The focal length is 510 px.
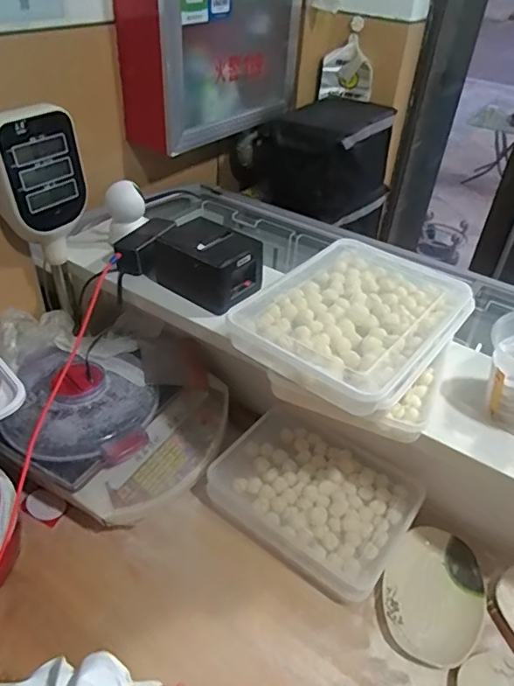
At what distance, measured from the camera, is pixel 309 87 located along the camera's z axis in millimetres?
1939

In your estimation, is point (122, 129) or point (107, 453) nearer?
point (107, 453)

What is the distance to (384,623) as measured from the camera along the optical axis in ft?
2.332

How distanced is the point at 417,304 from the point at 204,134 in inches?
44.78

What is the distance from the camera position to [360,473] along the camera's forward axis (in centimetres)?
83.8

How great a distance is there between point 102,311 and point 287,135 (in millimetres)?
988

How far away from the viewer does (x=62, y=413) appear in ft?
2.548

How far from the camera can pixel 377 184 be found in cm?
190.5

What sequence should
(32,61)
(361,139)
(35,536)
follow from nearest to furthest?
(35,536) < (32,61) < (361,139)

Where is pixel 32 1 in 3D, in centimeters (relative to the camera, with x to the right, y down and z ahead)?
(-51.7, -78.7, 117.8)

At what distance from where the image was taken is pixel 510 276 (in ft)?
6.821

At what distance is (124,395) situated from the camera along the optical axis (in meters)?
0.815

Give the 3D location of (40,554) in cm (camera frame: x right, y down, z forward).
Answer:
(-32.5, 31.7, 76.7)

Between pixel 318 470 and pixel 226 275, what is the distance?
353 millimetres

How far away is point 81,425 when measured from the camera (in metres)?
0.763

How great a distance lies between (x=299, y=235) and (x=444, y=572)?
1173mm

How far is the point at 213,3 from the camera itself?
1392 mm

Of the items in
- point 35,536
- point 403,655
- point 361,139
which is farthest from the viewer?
point 361,139

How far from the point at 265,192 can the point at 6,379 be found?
1.429 metres

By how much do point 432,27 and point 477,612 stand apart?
190.1 centimetres

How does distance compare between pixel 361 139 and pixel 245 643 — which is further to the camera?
pixel 361 139

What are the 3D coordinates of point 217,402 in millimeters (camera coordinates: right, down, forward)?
(-71, 105, 912)
